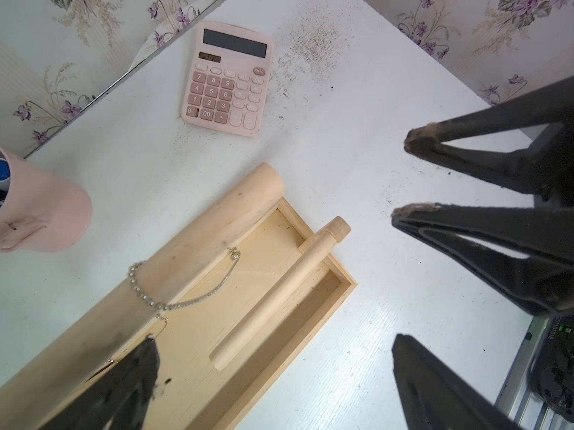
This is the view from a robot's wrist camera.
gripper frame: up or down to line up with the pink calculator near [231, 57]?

Up

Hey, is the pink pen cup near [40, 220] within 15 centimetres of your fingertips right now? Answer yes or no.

No

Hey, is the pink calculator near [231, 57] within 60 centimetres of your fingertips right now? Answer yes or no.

Yes

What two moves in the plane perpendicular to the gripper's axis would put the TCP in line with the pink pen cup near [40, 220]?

Left: 24.7 centimetres, down: 3.2 centimetres

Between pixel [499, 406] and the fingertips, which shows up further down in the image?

Pixel [499, 406]

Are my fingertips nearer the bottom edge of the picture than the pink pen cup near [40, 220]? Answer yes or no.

Yes

